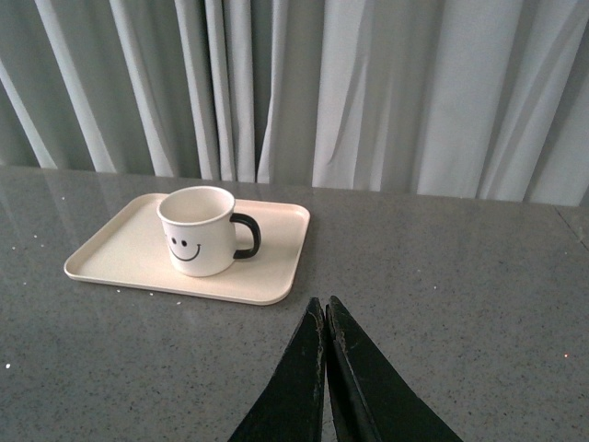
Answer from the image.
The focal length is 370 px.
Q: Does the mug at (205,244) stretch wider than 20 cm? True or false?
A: false
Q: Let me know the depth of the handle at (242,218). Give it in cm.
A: Roughly 45.3 cm.
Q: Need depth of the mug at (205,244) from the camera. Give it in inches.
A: The mug at (205,244) sits about 17.3 in away.
